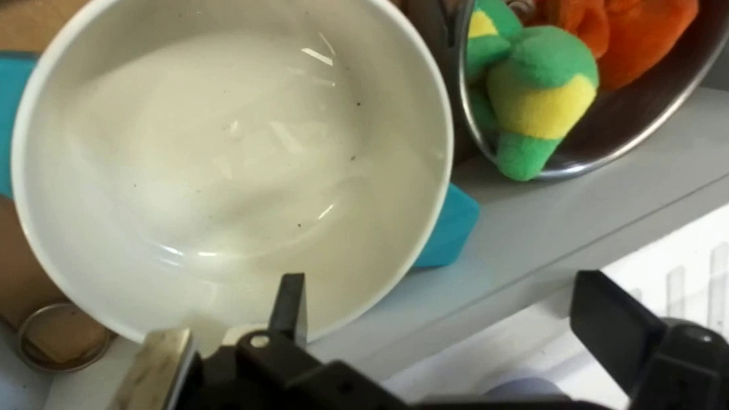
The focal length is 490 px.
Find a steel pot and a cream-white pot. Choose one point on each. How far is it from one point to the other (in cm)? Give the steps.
Steel pot: pixel (634, 138), depth ≈ 20.4 cm
Cream-white pot: pixel (234, 148), depth ≈ 19.3 cm
Gap across the image ≈ 16.4 cm
Depth gap = 20.4 − 19.3 = 1.1 cm
Total distance = √(gap across the image² + depth gap²) = √(16.4² + 1.1²) = 16.4 cm
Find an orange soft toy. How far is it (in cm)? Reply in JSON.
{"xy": [641, 45], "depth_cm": 18.8}
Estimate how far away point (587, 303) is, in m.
0.144
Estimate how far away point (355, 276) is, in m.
0.184
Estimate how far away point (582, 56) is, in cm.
15.2
